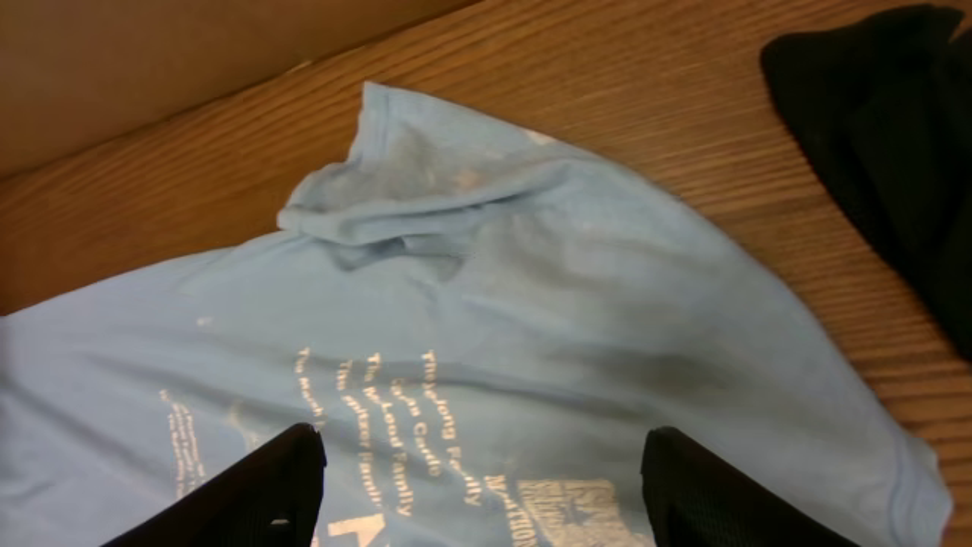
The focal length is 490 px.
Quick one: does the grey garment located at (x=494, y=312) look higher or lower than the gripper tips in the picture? In the picture, the grey garment located at (x=494, y=312) appears higher than the gripper tips.
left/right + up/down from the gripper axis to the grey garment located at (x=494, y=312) You'd move 0.007 metres to the right and 0.076 metres down.
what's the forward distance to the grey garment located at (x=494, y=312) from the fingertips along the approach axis Around 0.191 metres to go.
